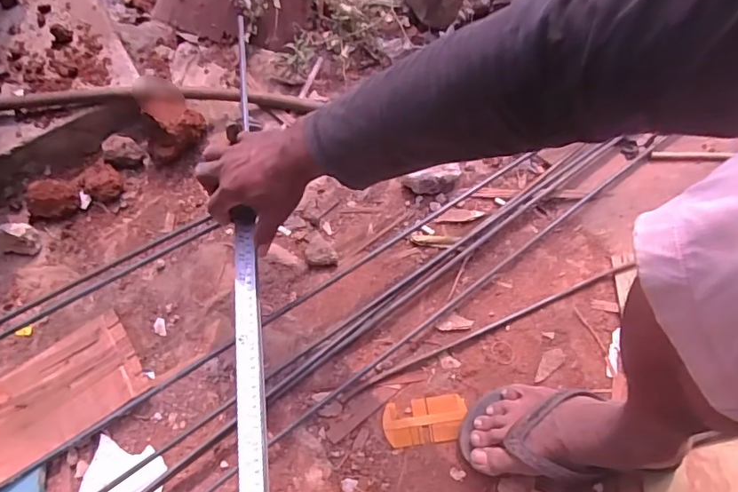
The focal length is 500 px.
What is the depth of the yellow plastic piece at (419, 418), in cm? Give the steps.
Endpoints: (382, 426), (466, 413)
True span ≈ 10.7 cm
Span in pixels = sqrt((466 - 382)^2 + (426 - 413)^2) = 85 px
Depth = focal length * true span / span in pixels = 500 * 10.7 / 85 = 62.9 cm
